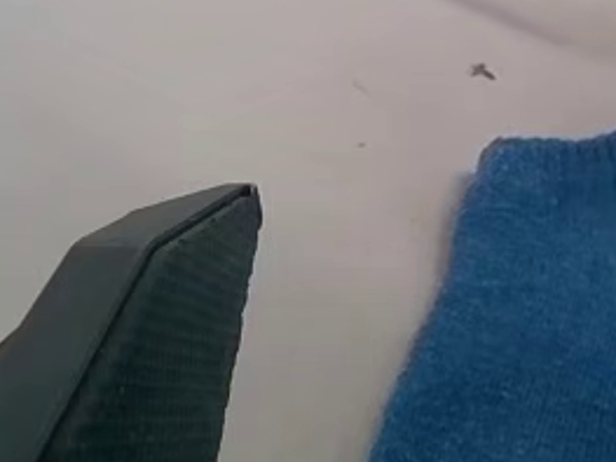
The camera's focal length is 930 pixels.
Along the viewing direction, how far away is the point at (450, 453), in centimeters? Answer in JSON.
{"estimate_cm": 16.6}
Depth of the point at (315, 139) from the viewer, in centimeters? Answer in JSON.
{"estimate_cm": 23.9}
Estimate, in the real 3D scene, the distance from the point at (420, 359) to the point at (450, 453). Report lengths in centimeters. Answer in JSON.
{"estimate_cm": 2.2}
